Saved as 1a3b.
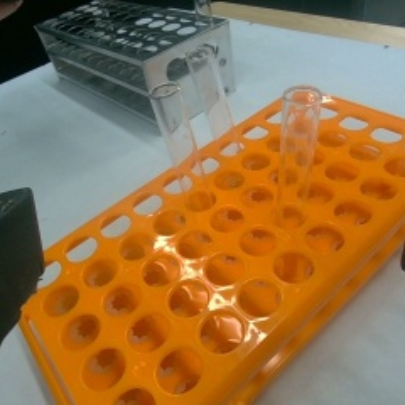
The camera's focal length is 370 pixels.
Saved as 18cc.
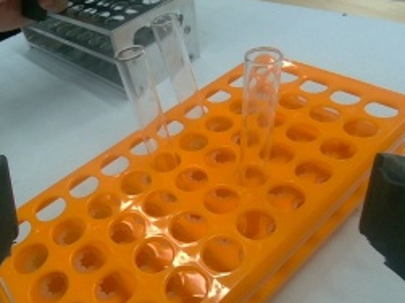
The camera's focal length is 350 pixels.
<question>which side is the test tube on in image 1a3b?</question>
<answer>right</answer>
